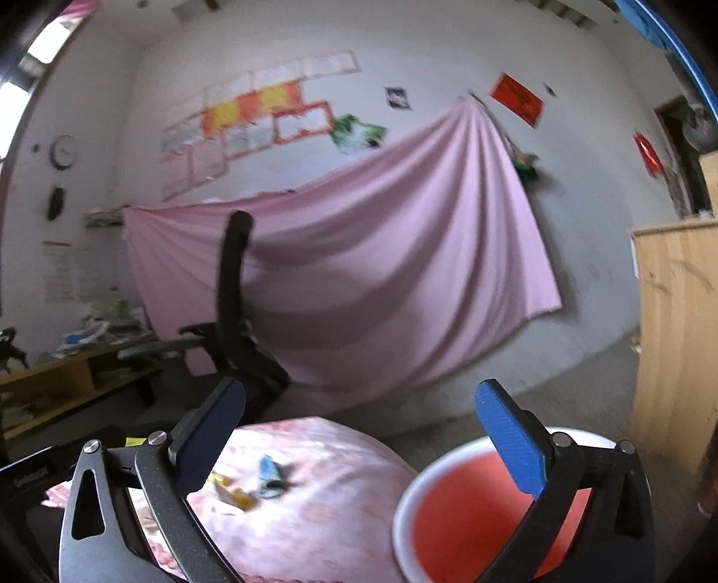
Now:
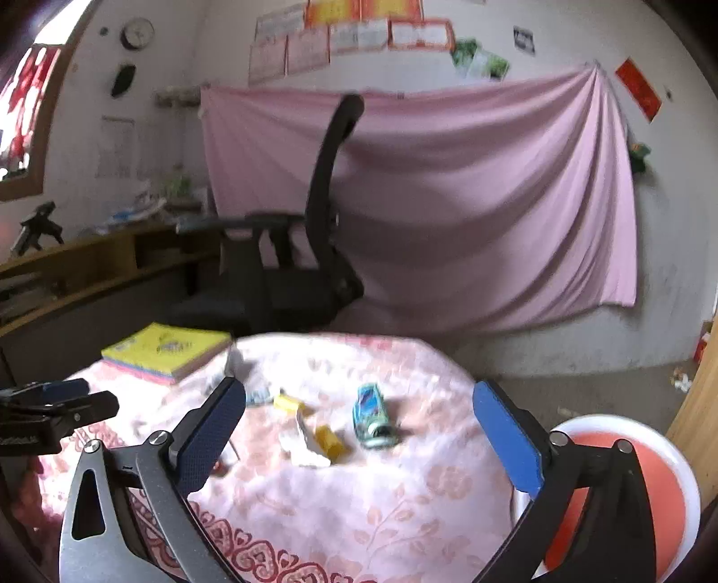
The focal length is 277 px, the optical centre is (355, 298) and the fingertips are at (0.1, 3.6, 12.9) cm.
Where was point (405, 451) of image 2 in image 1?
[290, 497]
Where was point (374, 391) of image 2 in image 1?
[268, 460]
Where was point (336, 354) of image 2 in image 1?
[248, 440]
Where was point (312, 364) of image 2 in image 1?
[232, 450]
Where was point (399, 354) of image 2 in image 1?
[296, 432]
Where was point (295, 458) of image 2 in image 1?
[219, 510]
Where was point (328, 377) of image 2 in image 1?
[243, 456]
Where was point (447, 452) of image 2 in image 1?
[320, 494]
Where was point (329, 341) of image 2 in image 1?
[243, 431]
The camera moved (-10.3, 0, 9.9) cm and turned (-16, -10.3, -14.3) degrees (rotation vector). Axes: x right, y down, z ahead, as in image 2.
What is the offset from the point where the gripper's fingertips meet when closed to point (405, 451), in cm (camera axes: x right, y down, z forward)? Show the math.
Match in image 1: (290, 497)
Lens distortion: too large to triangulate
Estimated depth ≈ 19.3 cm
Right of the camera ≈ 4.0 cm
Down from the camera ≈ 12.1 cm
From the fingertips = (right, down, depth) − fingertips = (4.0, 12.1, 19.3) − (0.1, 3.6, 12.9) = (3.9, 8.5, 6.4) cm
Between the fingers? no
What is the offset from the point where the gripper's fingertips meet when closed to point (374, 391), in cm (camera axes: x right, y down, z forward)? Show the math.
Match in image 1: (268, 460)
Lens distortion: too large to triangulate
Estimated depth ≈ 24.5 cm
Right of the camera ≈ 1.8 cm
Down from the camera ≈ 8.6 cm
From the fingertips = (right, down, depth) − fingertips = (1.8, 8.6, 24.5) − (0.1, 3.6, 12.9) = (1.7, 5.0, 11.6) cm
Between the fingers? no
